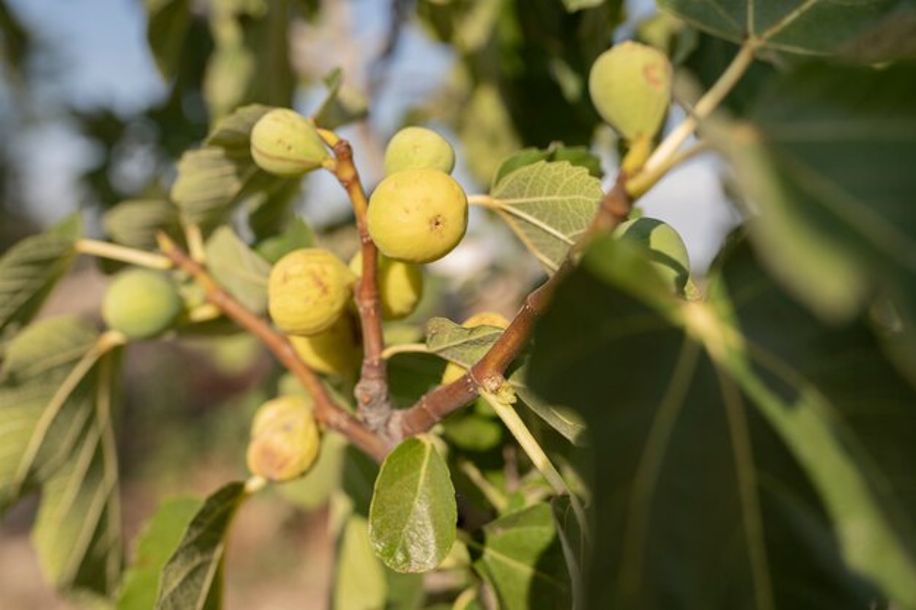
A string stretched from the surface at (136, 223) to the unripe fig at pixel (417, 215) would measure 10.2 in.
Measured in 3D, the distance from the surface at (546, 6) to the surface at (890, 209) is 17.3 in.
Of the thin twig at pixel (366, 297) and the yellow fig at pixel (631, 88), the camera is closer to the yellow fig.
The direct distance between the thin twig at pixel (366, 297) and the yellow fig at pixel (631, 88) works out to 5.7 in.
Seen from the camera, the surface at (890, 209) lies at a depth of 13.7 in.
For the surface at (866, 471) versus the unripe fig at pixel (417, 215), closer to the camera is the surface at (866, 471).
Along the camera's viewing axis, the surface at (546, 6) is 29.8 in out.
